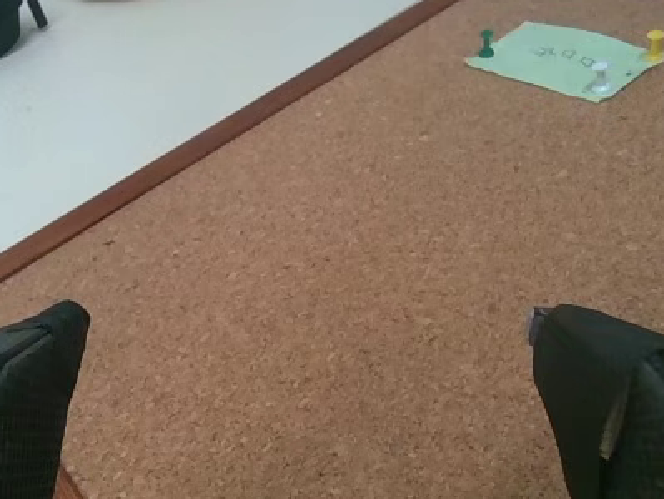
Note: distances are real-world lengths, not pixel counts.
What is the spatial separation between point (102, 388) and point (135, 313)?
3.4cm

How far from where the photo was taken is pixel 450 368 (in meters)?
0.20

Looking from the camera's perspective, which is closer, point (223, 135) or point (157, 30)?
point (223, 135)

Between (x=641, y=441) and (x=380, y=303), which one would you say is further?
(x=380, y=303)

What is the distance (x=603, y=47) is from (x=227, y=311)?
22.0 centimetres

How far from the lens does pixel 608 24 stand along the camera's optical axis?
0.34 meters

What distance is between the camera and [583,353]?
86 millimetres

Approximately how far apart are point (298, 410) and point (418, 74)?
206mm

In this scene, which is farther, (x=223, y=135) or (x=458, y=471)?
(x=223, y=135)

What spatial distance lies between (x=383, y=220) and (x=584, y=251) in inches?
2.78

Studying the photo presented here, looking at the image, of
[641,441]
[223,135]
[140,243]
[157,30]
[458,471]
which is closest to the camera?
[641,441]

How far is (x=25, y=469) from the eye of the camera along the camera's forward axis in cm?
7.4

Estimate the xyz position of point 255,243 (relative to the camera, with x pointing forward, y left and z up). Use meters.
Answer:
(0.257, 0.031, 0.002)

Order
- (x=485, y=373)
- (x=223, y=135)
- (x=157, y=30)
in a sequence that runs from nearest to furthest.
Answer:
(x=485, y=373) < (x=223, y=135) < (x=157, y=30)

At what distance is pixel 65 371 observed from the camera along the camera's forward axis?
9.0 centimetres

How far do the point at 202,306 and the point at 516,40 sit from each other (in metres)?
0.22

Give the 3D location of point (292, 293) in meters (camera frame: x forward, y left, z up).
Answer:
(0.232, 0.015, -0.016)

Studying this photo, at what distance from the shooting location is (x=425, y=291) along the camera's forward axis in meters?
0.22

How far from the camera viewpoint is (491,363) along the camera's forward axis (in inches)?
7.76

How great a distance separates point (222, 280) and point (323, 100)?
132 millimetres

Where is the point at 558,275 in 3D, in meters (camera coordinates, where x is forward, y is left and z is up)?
(0.220, -0.072, -0.009)

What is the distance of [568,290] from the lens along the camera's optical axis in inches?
8.45

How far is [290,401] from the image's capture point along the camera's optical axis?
0.20 meters
